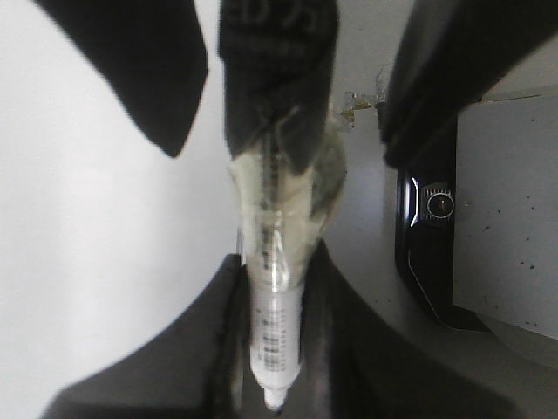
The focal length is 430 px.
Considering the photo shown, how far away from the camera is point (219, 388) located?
0.214 ft

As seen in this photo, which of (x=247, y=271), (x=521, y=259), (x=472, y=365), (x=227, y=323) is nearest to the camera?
(x=227, y=323)

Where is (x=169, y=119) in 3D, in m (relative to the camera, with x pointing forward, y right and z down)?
(0.086, -0.022, -0.014)

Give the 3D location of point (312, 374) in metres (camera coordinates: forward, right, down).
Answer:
(0.100, 0.008, 0.043)

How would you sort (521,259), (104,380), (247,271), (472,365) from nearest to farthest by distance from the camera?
(104,380) → (247,271) → (521,259) → (472,365)

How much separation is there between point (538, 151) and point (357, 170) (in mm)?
481

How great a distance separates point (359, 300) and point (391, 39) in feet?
3.403

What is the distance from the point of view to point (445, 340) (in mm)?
998

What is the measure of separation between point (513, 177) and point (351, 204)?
1.431 ft

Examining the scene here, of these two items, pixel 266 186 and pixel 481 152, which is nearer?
pixel 266 186

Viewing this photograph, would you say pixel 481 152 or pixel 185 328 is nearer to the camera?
pixel 185 328

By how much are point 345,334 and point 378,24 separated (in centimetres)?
106.5

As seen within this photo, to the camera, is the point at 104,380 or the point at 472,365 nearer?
the point at 104,380

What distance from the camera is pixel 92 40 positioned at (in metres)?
0.062

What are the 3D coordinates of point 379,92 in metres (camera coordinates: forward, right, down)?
(1.033, 0.241, -0.236)

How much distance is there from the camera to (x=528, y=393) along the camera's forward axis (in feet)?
3.136

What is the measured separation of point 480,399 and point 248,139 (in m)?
0.059

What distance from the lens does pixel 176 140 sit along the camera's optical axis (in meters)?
0.095

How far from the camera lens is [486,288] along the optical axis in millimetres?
708

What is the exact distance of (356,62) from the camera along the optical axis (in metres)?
1.043

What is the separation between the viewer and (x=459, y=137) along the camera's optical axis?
82.7 cm

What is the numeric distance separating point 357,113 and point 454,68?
1.021 m

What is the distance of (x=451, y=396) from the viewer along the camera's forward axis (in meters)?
0.063
